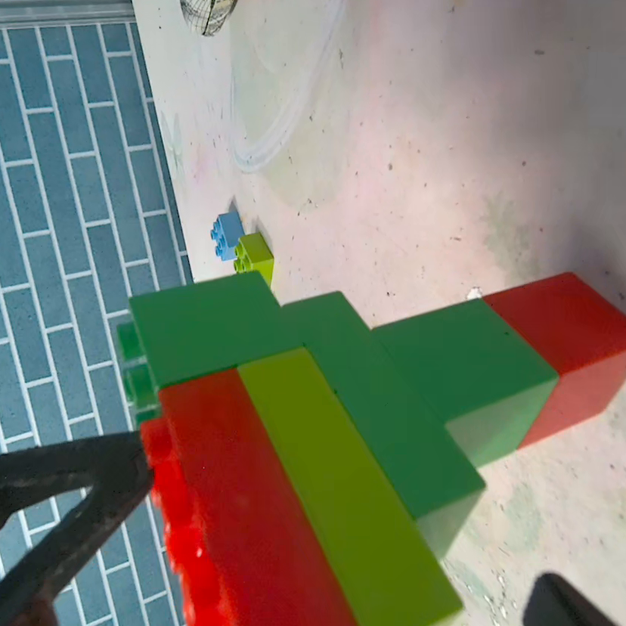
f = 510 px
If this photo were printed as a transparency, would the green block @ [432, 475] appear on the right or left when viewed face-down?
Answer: Left
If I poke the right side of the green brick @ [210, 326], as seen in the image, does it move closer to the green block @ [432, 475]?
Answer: No
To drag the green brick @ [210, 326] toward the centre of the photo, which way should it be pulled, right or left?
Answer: Right
